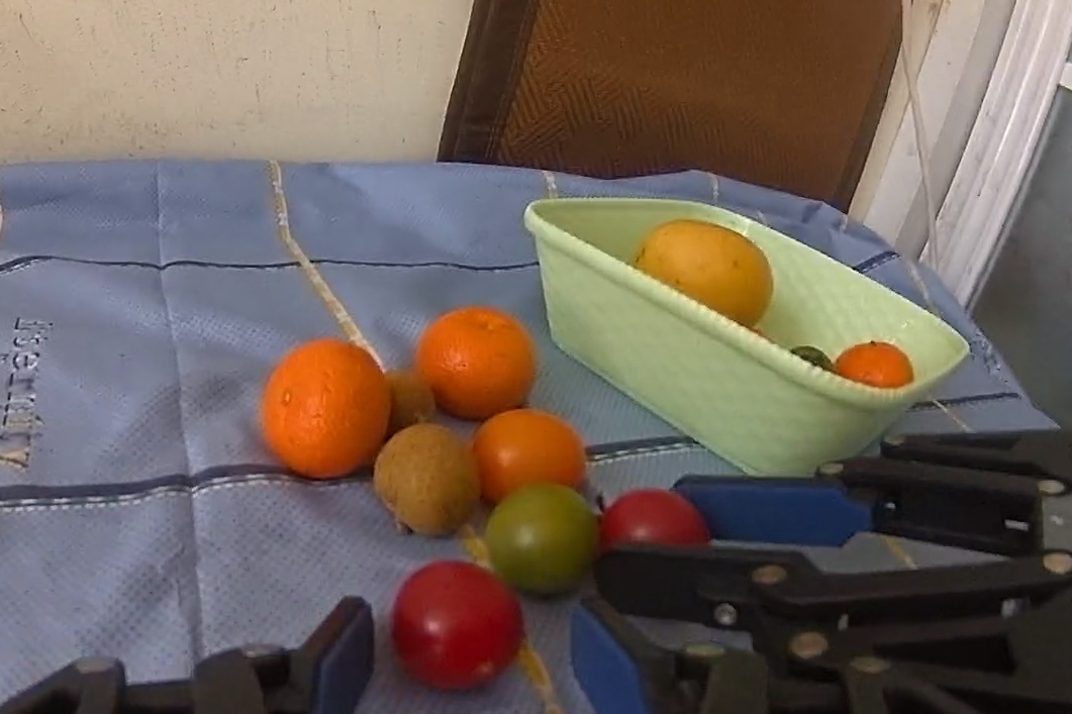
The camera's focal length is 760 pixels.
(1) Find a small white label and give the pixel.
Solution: I don't see any small white label in this image.
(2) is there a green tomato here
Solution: Yes
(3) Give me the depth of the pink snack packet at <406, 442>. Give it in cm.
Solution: I don't see any pink snack packet in this image.
